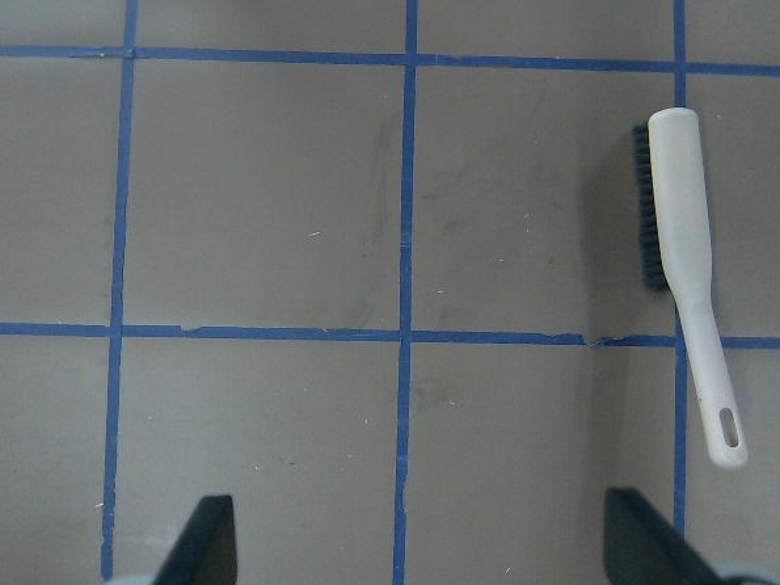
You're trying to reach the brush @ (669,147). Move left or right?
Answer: right
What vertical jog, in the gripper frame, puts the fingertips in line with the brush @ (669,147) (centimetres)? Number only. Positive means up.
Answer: 13.2
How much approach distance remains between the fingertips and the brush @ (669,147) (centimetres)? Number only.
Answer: 32.7
